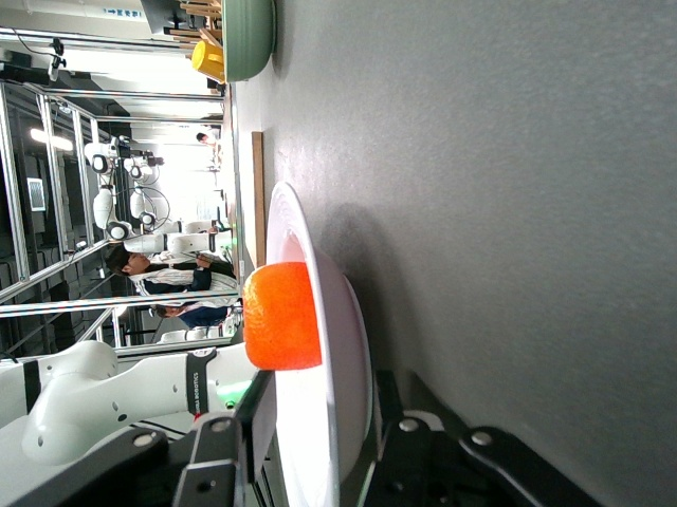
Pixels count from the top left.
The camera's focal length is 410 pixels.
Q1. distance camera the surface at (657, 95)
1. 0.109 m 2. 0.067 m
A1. 2.

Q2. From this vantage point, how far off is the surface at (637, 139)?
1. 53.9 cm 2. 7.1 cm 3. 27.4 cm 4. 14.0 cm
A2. 2.

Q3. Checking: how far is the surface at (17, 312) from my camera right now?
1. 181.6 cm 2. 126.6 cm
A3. 1.

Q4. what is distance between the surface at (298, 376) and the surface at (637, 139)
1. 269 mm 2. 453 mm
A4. 1.

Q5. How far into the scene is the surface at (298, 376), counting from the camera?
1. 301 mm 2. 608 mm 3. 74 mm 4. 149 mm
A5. 1.

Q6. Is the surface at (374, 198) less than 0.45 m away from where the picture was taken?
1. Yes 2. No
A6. 1.

